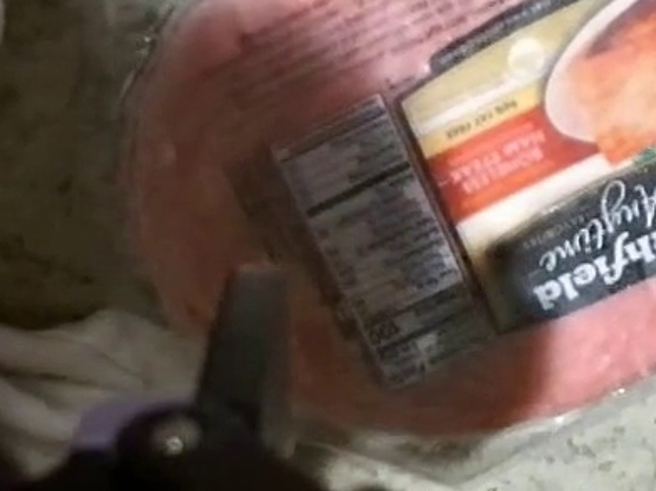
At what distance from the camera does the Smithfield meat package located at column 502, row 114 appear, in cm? 33.4 cm.
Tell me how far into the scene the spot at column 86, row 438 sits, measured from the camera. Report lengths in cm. 33.1 cm.
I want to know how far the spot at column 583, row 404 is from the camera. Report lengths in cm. 37.6 cm.
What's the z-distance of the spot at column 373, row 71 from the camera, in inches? 12.8 in.
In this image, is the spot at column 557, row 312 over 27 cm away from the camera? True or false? True.
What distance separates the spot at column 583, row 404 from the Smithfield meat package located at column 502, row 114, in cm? 9.9 cm.
